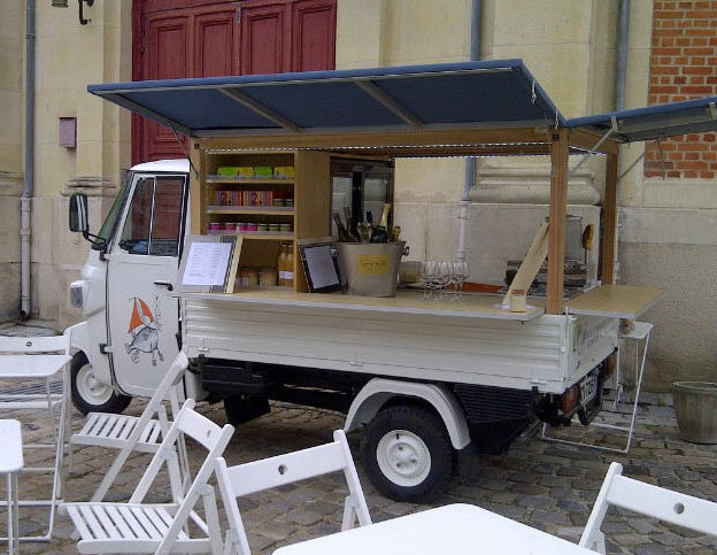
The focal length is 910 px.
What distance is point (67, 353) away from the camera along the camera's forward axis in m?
5.31

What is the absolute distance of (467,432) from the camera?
5102 mm

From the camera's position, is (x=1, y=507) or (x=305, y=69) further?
(x=305, y=69)

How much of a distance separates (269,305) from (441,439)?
1311mm

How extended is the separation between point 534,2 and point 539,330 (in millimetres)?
4242

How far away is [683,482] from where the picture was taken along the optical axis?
5.63m

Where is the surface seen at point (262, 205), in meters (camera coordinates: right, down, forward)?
(-0.62, -0.47, 5.87)

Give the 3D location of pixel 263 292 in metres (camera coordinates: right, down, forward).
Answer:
(-0.59, 0.09, 5.69)

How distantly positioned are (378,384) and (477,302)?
758 millimetres

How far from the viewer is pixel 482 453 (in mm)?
5176

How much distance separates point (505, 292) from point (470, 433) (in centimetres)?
107

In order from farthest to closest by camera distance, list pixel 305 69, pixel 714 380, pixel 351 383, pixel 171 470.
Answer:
pixel 305 69
pixel 714 380
pixel 351 383
pixel 171 470

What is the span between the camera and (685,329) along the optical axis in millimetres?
7883

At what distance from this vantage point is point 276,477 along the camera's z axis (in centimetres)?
316

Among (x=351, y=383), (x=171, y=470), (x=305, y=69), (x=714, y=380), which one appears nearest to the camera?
(x=171, y=470)

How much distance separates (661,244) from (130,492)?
16.5 feet

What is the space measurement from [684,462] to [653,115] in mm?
2458

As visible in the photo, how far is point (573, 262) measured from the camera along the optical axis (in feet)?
19.5

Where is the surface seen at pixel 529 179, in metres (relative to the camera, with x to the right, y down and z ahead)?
(1.52, -0.87, 8.12)

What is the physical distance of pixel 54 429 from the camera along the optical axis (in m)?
5.43

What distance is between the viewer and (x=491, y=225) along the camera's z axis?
8188 mm

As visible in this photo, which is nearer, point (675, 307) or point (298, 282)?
point (298, 282)

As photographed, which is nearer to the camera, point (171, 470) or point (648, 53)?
point (171, 470)
